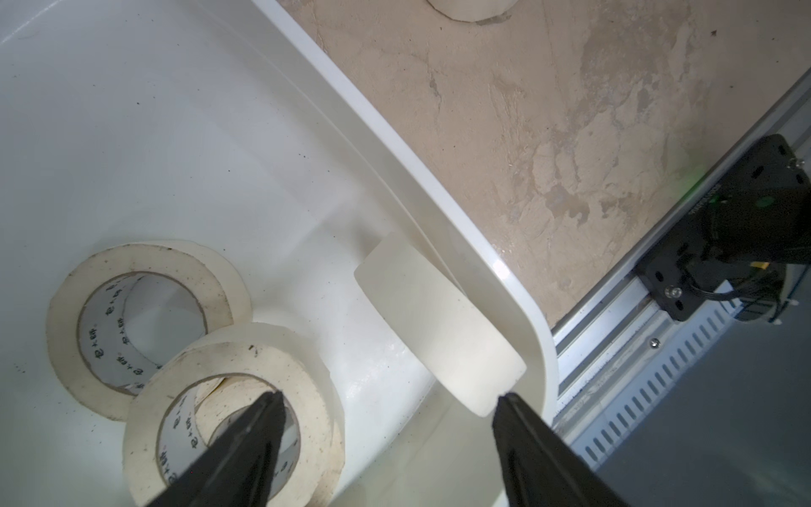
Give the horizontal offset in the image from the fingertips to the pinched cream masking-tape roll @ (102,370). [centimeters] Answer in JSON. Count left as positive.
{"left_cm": 19.8}
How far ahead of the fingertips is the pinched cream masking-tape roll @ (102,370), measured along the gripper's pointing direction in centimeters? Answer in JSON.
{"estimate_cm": 7.4}
